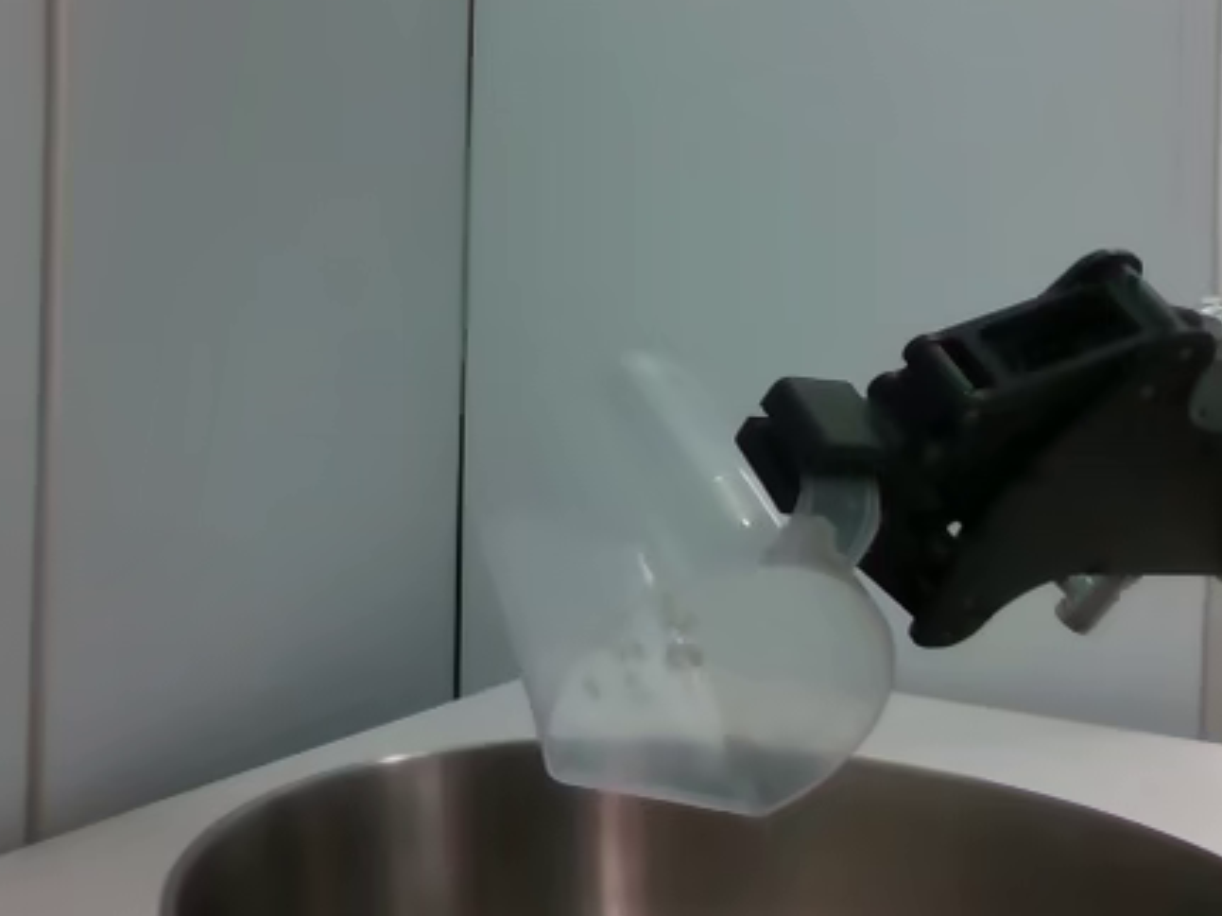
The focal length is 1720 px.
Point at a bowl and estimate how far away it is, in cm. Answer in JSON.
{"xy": [395, 829], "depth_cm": 39.2}
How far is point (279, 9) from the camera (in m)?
0.777
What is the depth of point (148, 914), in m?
0.552
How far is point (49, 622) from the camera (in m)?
0.648
